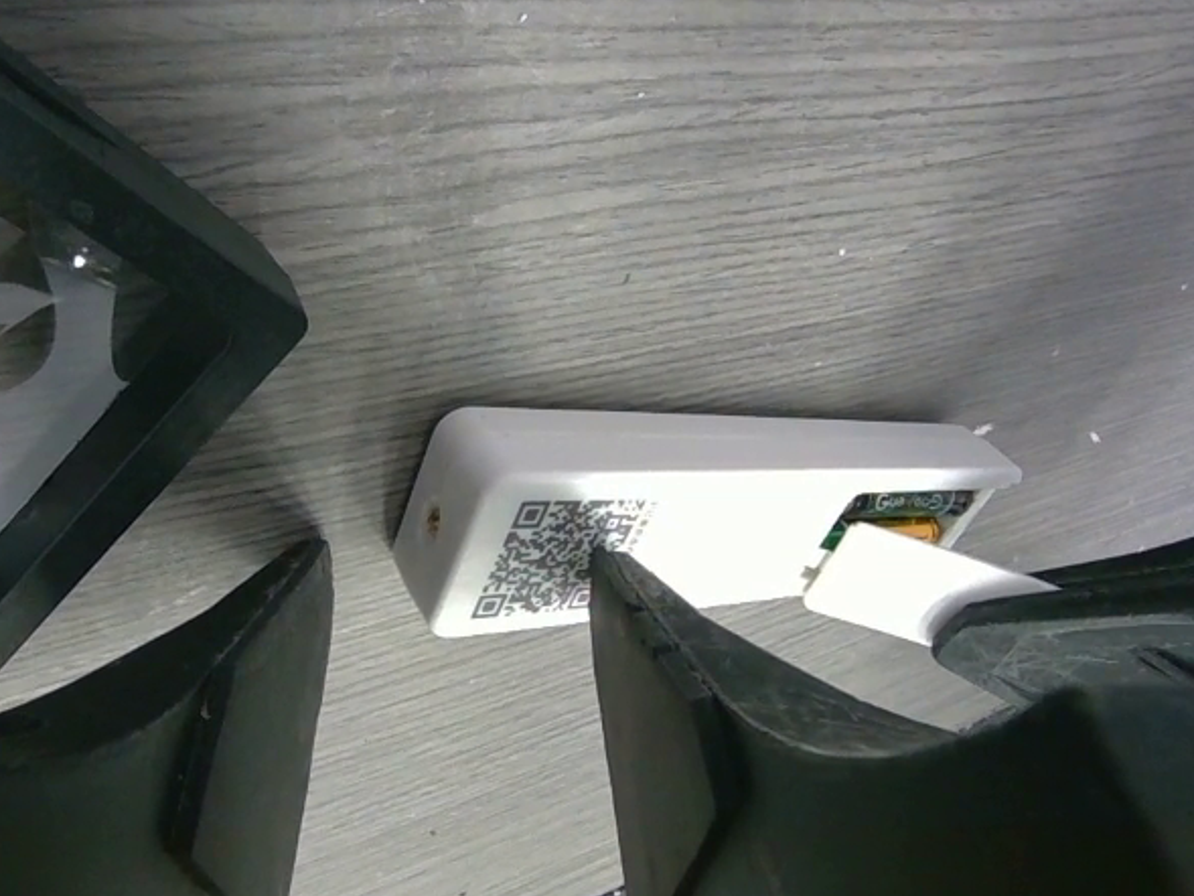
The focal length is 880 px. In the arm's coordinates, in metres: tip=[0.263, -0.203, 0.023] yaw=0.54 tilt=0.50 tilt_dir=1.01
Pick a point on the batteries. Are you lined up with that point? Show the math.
Batteries: pixel (888, 509)
Where the gripper would land: (453, 562)
Offset right in the picture ≈ 0.097 m
Offset up in the picture ≈ -0.016 m (as if seen from straight overhead; perspective puts the point's pixel above the landing spot)
Picture right, in the arm's axes = (cos(yaw), sin(yaw)) = (cos(0.54), sin(0.54)) = (0.858, 0.514)
Picture up, in the arm's axes = (-sin(yaw), cos(yaw)) = (-0.514, 0.858)
Move = offset right · picture right + offset up · picture up = 0.097 · (0.858, 0.514) + (-0.016) · (-0.514, 0.858) = (0.091, 0.036) m
Target = tip + move = (0.263, -0.203) + (0.091, 0.036) = (0.354, -0.167) m
Length of the move = √(0.091² + 0.036²) = 0.098 m
Lined up (within 0.02 m)? 0.098 ≥ 0.02, so no
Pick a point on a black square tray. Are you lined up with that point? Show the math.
Black square tray: pixel (201, 272)
Where the gripper would land: (453, 562)
Offset right in the picture ≈ -0.034 m
Offset up in the picture ≈ 0.066 m
Picture right, in the arm's axes = (cos(yaw), sin(yaw)) = (cos(0.54), sin(0.54)) = (0.858, 0.514)
Picture up, in the arm's axes = (-sin(yaw), cos(yaw)) = (-0.514, 0.858)
Move = offset right · picture right + offset up · picture up = -0.034 · (0.858, 0.514) + 0.066 · (-0.514, 0.858) = (-0.063, 0.039) m
Target = tip + move = (0.263, -0.203) + (-0.063, 0.039) = (0.200, -0.164) m
Length of the move = √((-0.063)² + 0.039²) = 0.074 m
Lined up (within 0.02 m)? 0.074 ≥ 0.02, so no
